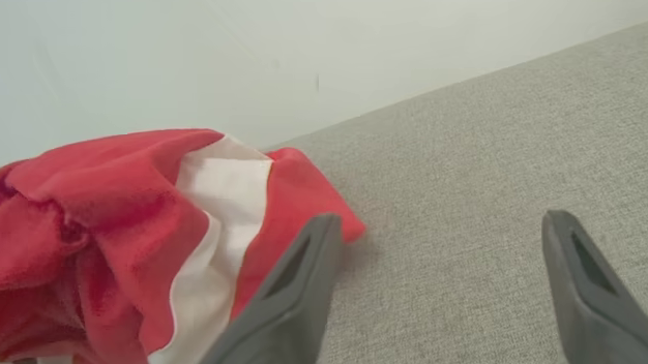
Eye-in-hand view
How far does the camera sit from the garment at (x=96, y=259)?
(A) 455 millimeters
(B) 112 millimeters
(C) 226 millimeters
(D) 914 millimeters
C
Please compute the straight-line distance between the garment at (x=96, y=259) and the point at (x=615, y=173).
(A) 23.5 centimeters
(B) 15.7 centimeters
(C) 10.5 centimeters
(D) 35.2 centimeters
A
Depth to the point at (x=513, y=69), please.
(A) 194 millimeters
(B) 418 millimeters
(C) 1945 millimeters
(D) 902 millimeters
B
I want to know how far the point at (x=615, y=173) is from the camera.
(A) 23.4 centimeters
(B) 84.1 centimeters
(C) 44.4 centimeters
A
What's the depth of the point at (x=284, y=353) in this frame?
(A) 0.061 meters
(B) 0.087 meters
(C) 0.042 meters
B
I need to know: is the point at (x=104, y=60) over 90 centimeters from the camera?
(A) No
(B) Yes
A
